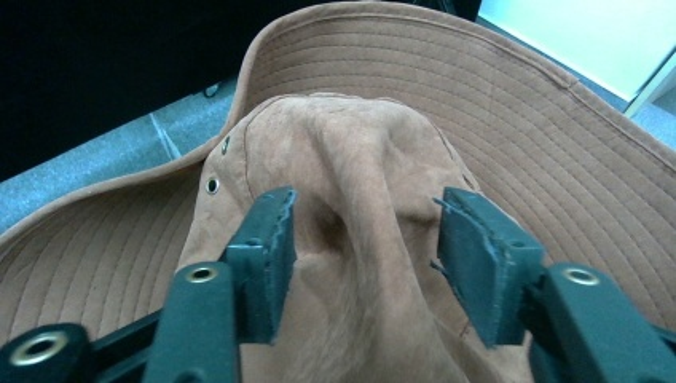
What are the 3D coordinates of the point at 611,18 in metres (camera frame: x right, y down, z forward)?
(0.874, -0.551, 1.098)

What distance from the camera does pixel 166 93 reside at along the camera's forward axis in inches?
46.85

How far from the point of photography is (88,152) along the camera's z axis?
1256 millimetres

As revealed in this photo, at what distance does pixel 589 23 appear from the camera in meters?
1.153

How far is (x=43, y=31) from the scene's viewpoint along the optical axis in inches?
33.45

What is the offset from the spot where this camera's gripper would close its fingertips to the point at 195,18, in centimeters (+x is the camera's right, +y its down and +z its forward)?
(-44.4, -53.6, 94.3)

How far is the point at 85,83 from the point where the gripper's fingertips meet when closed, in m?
1.196

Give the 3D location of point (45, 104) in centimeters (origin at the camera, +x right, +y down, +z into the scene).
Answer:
(-82.6, -24.5, 97.3)

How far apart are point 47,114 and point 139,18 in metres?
0.388

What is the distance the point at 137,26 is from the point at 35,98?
1.111 ft

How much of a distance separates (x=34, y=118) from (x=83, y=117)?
11.8cm

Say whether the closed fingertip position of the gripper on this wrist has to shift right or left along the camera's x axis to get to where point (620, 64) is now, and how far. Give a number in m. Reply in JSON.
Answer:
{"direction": "right", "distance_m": 0.941}

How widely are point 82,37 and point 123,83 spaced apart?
17.6 cm

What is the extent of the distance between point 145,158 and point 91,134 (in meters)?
0.178

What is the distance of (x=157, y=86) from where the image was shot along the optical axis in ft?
3.766

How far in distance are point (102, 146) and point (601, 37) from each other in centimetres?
178.8

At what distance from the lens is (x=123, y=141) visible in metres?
1.283

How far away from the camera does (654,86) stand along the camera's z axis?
1.123 meters

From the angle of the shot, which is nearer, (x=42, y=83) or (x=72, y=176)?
(x=42, y=83)

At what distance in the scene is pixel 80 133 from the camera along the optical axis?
1097mm

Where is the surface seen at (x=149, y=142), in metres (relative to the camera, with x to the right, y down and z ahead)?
(-0.699, -0.179, 1.281)

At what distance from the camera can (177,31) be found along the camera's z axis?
1.053 m
